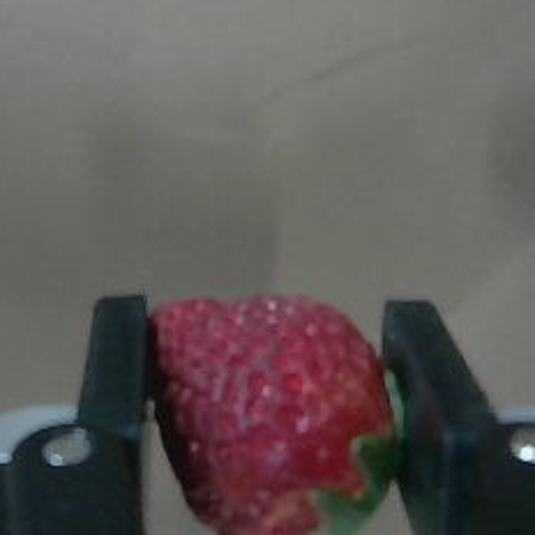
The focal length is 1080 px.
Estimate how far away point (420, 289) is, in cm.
16.9
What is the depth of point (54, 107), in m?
0.161
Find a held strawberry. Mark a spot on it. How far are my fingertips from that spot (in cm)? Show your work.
Where the fingertips would meet: pixel (268, 373), depth ~ 15.9 cm
Held strawberry: pixel (270, 416), depth ~ 13.2 cm
Forward = object depth - fingertip depth = 13.2 - 15.9 = -2.7 cm
Right of the fingertips ~ -0.2 cm
Down from the fingertips ~ -0.1 cm
Total distance = sqrt(forward**2 + right**2 + down**2) = sqrt((-2.7)**2 + (-0.2)**2 + (-0.1)**2) = 2.7 cm
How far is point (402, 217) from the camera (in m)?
0.165
